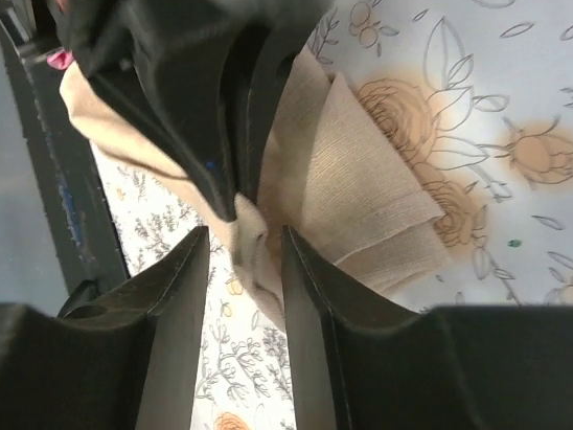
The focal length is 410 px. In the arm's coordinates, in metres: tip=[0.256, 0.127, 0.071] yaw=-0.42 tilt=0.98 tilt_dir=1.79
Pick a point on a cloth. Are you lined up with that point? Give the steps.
Cloth: at (335, 181)
Going straight down, the gripper lands at: (258, 231)
Offset right in the picture ≈ 0.012 m
Offset up in the picture ≈ 0.016 m
Picture right, in the arm's axes = (cos(yaw), sin(yaw)) = (cos(-0.42), sin(-0.42)) = (0.913, -0.408)
Picture up, in the arm's axes = (-sin(yaw), cos(yaw)) = (0.408, 0.913)
Move = offset right * picture right + offset up * picture up = 0.012 * (0.913, -0.408) + 0.016 * (0.408, 0.913) = (0.017, 0.010) m
Goal = tip + move = (0.256, 0.127) + (0.017, 0.010) = (0.273, 0.137) m
Length of the move = sqrt(0.017^2 + 0.010^2) = 0.01972 m
Lined up (within 0.02 m)? 0.01972 < 0.02, so yes
